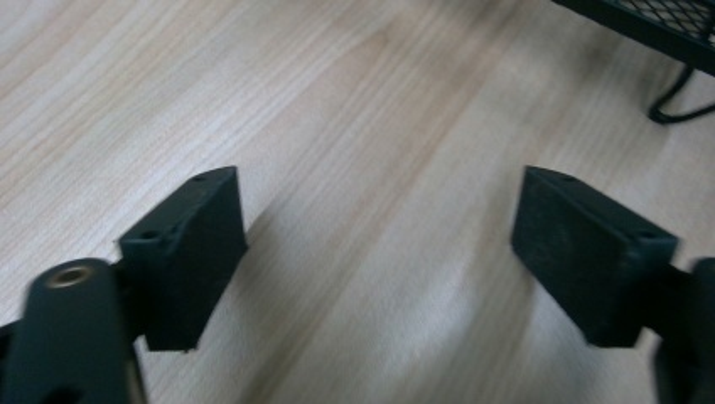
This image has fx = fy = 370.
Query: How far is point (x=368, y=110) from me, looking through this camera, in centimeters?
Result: 14.2 centimeters
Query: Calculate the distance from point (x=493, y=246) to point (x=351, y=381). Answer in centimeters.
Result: 6.1 centimeters
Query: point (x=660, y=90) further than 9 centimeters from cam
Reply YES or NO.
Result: YES
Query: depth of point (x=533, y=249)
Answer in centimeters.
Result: 9.9 centimeters
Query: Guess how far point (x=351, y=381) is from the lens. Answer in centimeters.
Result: 11.0 centimeters
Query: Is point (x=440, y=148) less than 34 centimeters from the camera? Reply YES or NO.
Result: YES
